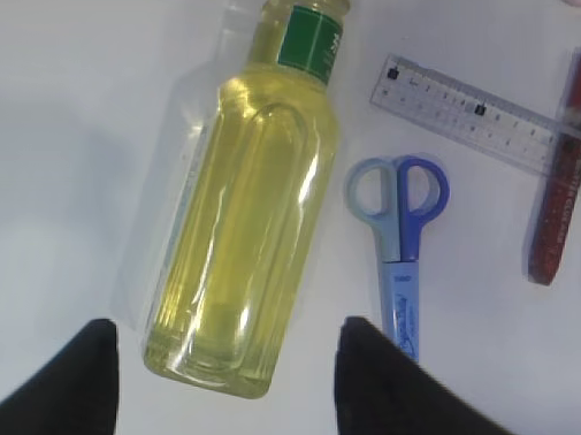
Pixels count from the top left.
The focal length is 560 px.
Q: hey which is nearer the gripper tips, the bottle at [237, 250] or the blue scissors?
A: bottle
